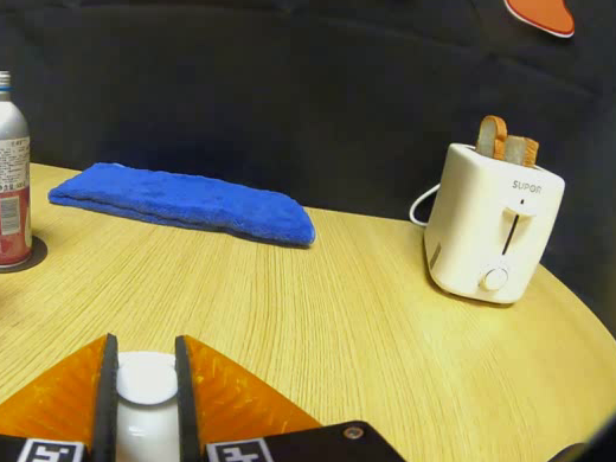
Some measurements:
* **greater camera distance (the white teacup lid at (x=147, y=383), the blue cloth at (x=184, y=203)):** the blue cloth
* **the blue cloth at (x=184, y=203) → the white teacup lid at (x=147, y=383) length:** 38.9 centimeters
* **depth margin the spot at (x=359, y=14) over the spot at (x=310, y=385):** 18.4 centimeters
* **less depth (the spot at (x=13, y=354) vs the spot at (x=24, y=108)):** the spot at (x=13, y=354)
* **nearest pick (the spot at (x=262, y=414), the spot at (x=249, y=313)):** the spot at (x=262, y=414)
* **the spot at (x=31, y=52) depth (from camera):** 42.8 centimeters
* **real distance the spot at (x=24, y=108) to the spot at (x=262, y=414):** 67.1 centimeters
